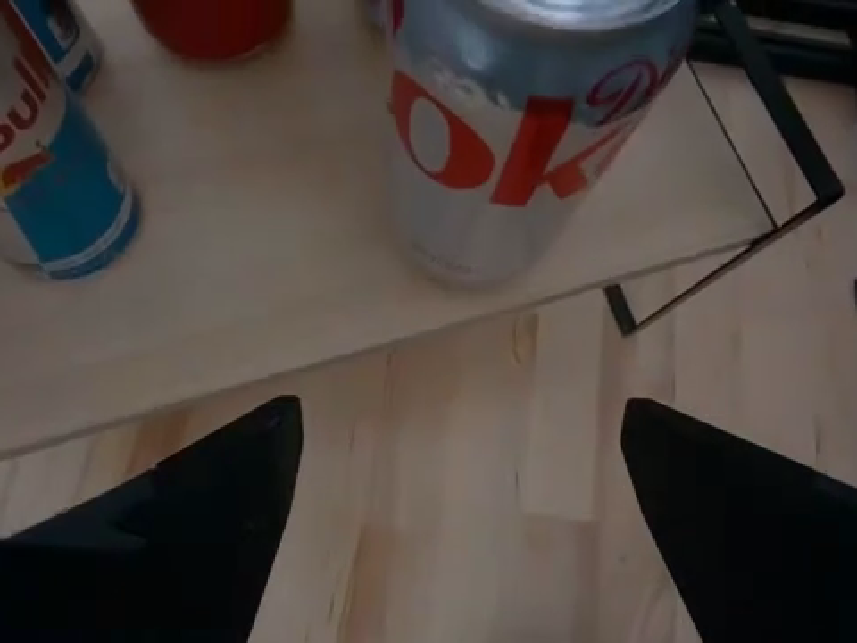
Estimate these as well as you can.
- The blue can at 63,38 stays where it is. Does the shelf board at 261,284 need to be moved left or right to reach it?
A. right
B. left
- B
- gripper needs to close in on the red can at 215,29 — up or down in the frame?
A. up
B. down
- A
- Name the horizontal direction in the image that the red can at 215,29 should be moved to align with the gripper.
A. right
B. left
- A
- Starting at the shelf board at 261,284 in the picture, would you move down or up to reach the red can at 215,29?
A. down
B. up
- B
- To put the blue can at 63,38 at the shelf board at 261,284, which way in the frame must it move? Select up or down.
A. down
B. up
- A
